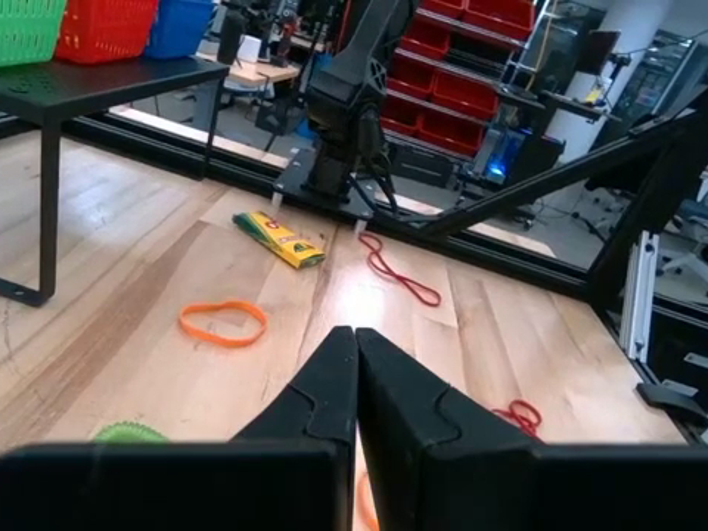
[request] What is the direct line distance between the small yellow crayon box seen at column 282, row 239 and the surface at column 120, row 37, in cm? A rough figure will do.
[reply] 22 centimetres
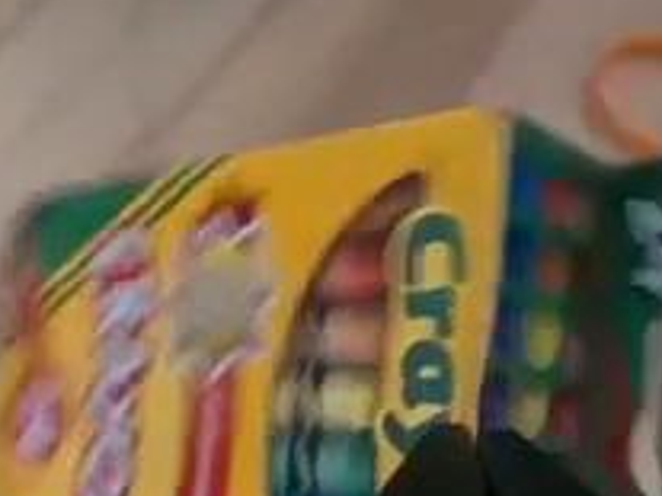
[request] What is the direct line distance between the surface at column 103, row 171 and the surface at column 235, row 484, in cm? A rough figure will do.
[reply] 11 centimetres
